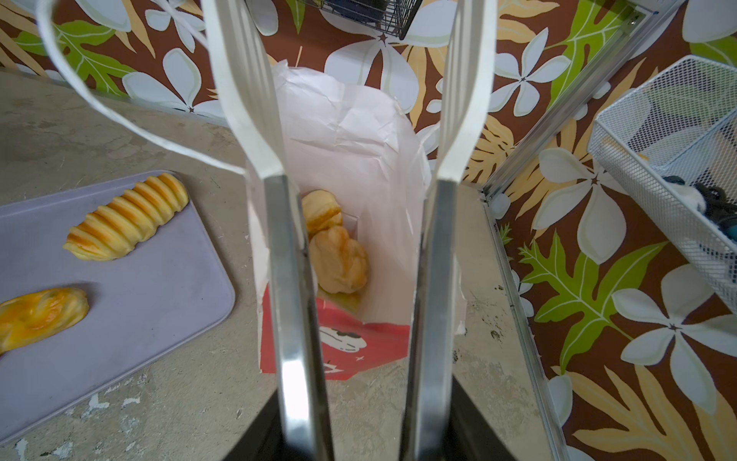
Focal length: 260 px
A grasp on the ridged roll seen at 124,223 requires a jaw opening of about six centimetres.
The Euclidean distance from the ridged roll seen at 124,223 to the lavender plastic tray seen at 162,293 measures ten centimetres.
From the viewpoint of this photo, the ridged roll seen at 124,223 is thirty-three centimetres away.
